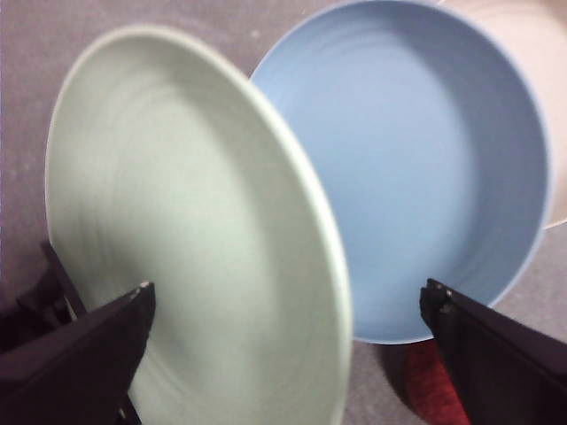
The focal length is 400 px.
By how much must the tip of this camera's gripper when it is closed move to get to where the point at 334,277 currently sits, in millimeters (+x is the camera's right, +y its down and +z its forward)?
(13, -8, -14)

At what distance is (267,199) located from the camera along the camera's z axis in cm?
15.1

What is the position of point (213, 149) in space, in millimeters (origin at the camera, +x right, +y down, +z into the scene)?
(-33, -28, 174)

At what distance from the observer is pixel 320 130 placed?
271mm

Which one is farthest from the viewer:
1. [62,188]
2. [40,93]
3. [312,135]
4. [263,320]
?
[40,93]

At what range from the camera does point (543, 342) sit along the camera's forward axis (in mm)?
90

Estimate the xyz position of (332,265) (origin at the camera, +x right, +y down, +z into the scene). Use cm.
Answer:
(1.3, 1.5, 11.9)

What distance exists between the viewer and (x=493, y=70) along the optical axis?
0.199 m

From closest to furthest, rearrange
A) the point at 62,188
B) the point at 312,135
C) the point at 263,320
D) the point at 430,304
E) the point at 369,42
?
1. the point at 430,304
2. the point at 263,320
3. the point at 62,188
4. the point at 369,42
5. the point at 312,135

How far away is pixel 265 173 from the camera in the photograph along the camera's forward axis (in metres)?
0.147

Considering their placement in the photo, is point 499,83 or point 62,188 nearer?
point 499,83

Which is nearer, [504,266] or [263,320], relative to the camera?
[263,320]

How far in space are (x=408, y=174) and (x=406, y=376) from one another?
0.134 m

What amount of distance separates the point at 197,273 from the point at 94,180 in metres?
0.085

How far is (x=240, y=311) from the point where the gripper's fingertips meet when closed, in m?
0.047

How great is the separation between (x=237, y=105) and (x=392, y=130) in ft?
0.428

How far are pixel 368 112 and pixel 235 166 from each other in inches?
4.72

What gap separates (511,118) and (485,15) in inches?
7.49

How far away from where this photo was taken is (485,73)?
20.3 cm

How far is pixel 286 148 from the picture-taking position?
0.126 meters

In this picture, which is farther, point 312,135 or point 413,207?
point 312,135

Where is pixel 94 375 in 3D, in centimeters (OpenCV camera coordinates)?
(-4.7, 3.9, 9.8)

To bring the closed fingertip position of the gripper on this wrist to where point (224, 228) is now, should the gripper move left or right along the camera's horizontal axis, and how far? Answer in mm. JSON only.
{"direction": "left", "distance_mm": 28}

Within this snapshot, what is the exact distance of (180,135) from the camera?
187mm

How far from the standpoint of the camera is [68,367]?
0.290ft

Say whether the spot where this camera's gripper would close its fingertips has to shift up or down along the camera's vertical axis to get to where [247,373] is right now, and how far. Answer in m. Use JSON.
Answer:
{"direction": "down", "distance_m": 0.042}

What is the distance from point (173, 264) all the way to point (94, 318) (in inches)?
3.59
